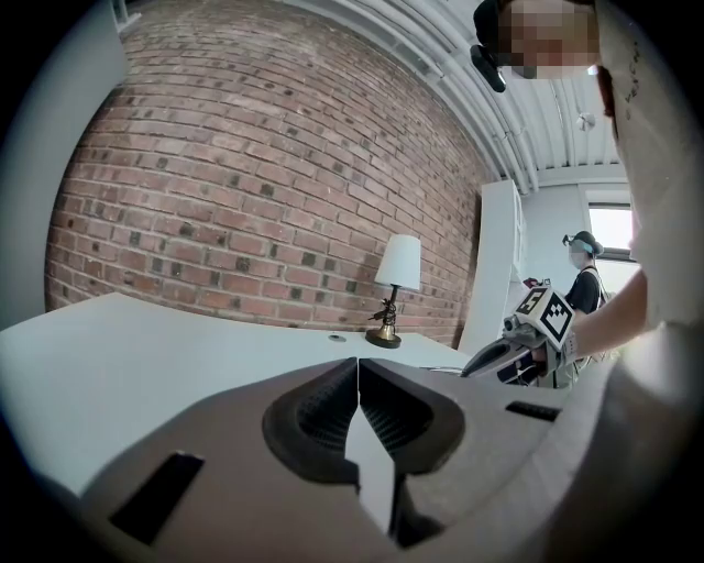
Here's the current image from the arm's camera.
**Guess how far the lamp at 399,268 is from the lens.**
The depth is 0.512 m.

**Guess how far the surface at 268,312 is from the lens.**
The depth is 0.477 m.

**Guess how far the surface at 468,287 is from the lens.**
The depth is 1.125 m.

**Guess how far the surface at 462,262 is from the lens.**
The depth is 1.034 m.

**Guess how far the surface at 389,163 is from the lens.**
The depth is 0.641 m.

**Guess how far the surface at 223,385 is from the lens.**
The depth is 0.184 m.

